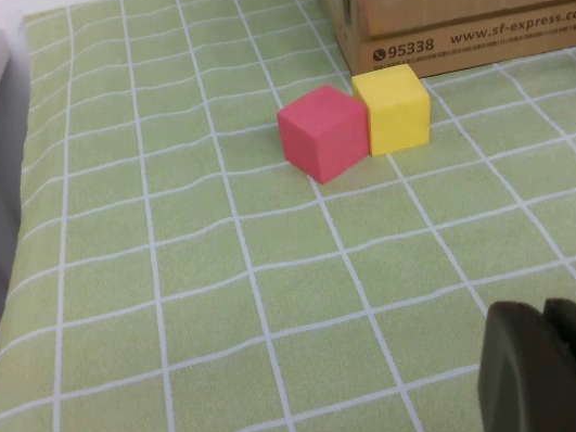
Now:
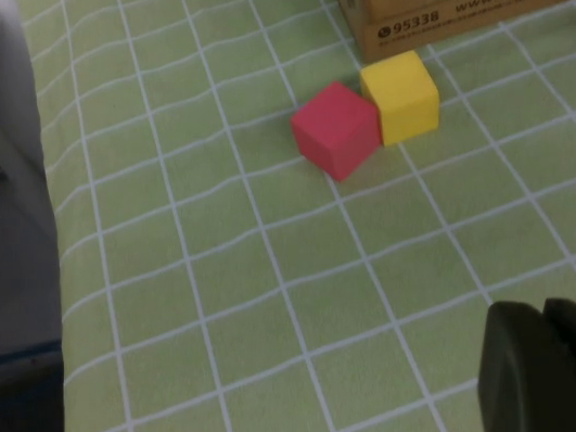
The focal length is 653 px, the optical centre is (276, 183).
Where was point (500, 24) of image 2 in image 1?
[494, 65]
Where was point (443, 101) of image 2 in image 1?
[434, 122]
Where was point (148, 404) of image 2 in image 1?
[81, 379]
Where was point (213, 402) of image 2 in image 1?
[156, 380]
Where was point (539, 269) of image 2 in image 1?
[531, 268]
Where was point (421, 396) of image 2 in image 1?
[393, 385]
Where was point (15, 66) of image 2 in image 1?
[16, 105]
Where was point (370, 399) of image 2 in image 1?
[334, 385]
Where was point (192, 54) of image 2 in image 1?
[189, 78]
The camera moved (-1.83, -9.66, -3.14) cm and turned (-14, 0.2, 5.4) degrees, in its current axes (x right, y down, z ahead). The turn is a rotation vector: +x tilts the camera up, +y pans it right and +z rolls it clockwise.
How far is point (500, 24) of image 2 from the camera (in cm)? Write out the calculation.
Same point in image 1: (494, 65)
Lens distortion: small
Without the rotation = (494, 65) rotated by (14, -0.2, -5.4) degrees = (489, -133)
Disparity in y = -133 - 24 = -157 px
Pixels from centre = -133 - 183 = -316 px
Depth = (focal length · move down - pixels from centre · move ahead) / disparity = (653 · (-9.66) - (-316) · (-3.14)) / (-157) = (-6307.98 - 992.24) / (-157) = -7300.22 / (-157) = 46.5 cm
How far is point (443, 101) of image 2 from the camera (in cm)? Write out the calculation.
Same point in image 1: (434, 122)
Lens distortion: small
Without the rotation = (434, 122) rotated by (14, -0.2, -5.4) degrees = (426, -62)
Disparity in y = -62 - 101 = -163 px
Pixels from centre = -62 - 183 = -245 px
Depth = (focal length · move down - pixels from centre · move ahead) / disparity = (653 · (-9.66) - (-245) · (-3.14)) / (-163) = (-6307.98 - 769.3) / (-163) = -7077.28 / (-163) = 43.4 cm
